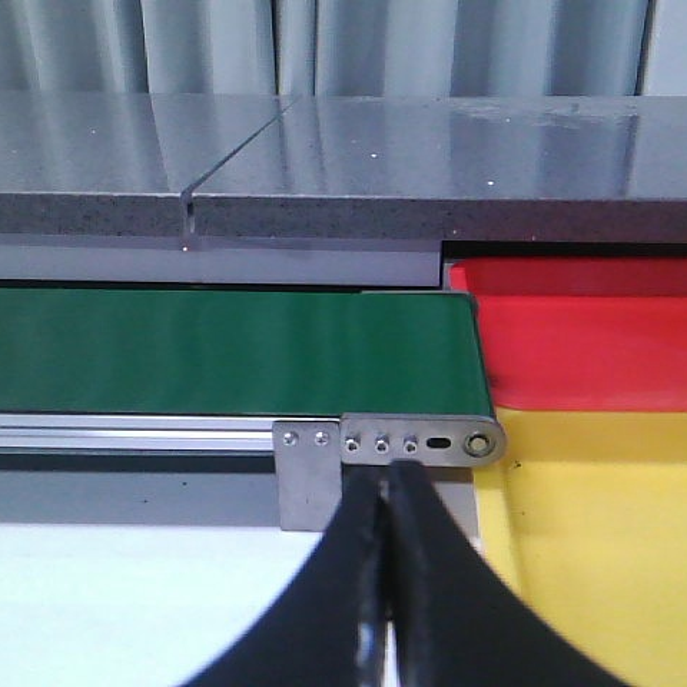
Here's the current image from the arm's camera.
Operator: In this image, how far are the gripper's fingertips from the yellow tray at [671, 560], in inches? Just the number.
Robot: 11.1
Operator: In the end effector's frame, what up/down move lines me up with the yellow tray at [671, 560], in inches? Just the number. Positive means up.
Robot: -6.2
